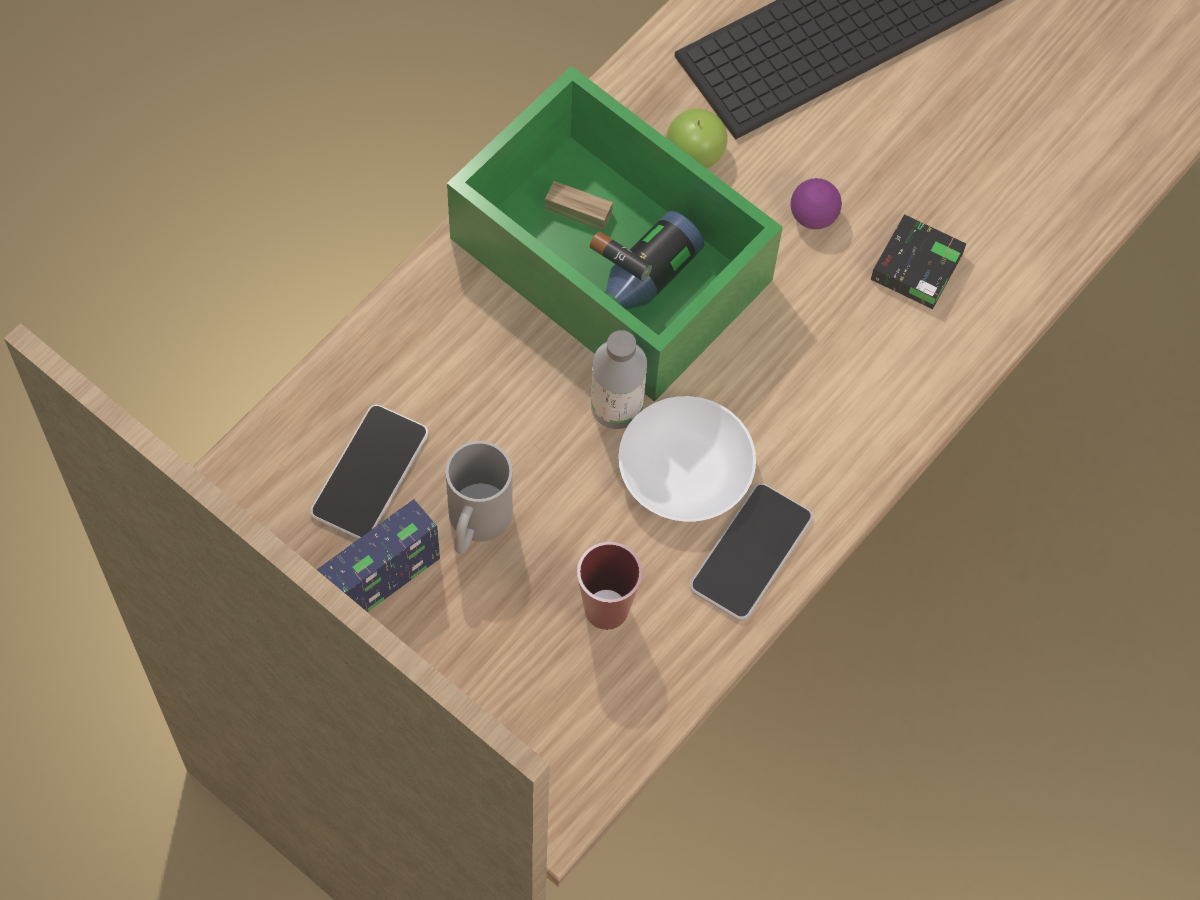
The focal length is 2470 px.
Q1. How much distance separates the camera from the bottle located at [618, 381]?
A) 17.4 ft
B) 8.4 ft
C) 4.0 ft
D) 1.9 ft
A1. B) 8.4 ft

Q2. Tell me how far into the scene the point at [315, 518] sits, measured from the camera.
A) 1.8 ft
B) 3.0 ft
C) 5.1 ft
D) 8.5 ft
A2. D) 8.5 ft

Q3. How far off is the block located at [578, 205] from whoever took this picture?
A) 2.5 ft
B) 9.0 ft
C) 1.3 ft
D) 4.7 ft
A3. B) 9.0 ft

Q4. What is the distance between the camera and the phone located at [369, 472]?
A) 17.1 ft
B) 4.3 ft
C) 8.6 ft
A4. C) 8.6 ft

Q5. distance from camera to the point at [310, 335]?
A) 4.7 ft
B) 18.4 ft
C) 11.7 ft
D) 7.4 ft
A5. C) 11.7 ft

